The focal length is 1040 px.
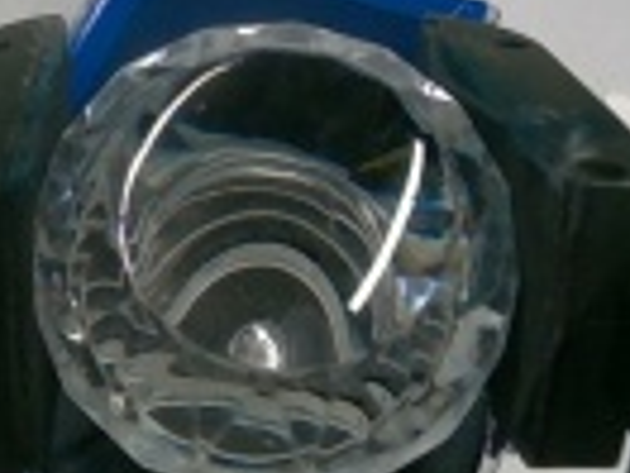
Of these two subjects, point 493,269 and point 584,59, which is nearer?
point 493,269

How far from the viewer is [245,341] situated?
0.306 ft

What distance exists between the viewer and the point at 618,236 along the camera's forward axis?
0.280 feet

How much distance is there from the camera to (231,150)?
104 millimetres

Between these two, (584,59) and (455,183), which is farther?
(584,59)

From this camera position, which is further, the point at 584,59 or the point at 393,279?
the point at 584,59

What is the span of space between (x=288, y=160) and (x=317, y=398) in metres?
0.027

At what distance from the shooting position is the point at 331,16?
0.231 meters

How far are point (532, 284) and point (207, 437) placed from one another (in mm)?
30

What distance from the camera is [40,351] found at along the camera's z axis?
0.087 m

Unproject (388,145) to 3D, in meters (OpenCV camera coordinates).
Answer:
(0.007, -0.009, 0.102)

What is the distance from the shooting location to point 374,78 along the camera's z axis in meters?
0.102

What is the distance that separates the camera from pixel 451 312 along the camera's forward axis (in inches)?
3.62

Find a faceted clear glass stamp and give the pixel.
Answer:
[274, 284]

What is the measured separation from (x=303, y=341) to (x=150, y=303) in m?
0.014

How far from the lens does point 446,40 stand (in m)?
0.111

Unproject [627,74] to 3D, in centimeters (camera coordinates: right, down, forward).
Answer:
(7.0, -3.7, 24.3)
